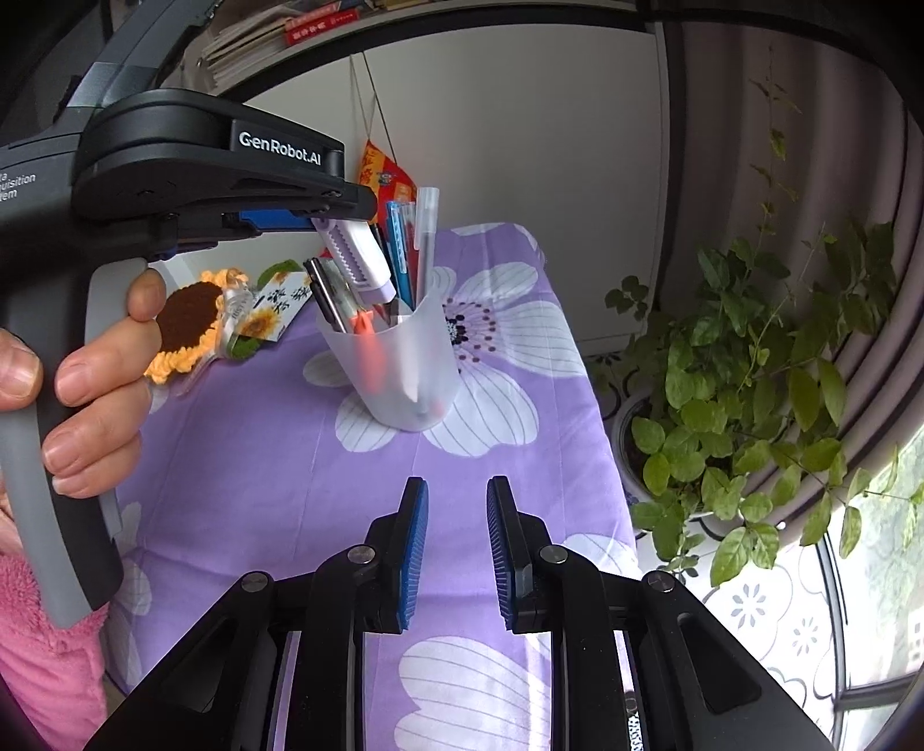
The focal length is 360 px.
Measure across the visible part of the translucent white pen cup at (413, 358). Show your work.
True span: about 7.0 cm
Edge pixels: (347, 376), (452, 349)
Span in the image = sqrt((452 - 347)^2 + (376 - 349)^2) = 108 px
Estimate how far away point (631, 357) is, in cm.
51.9
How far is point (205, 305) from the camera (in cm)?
36.5
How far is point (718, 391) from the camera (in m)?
0.377
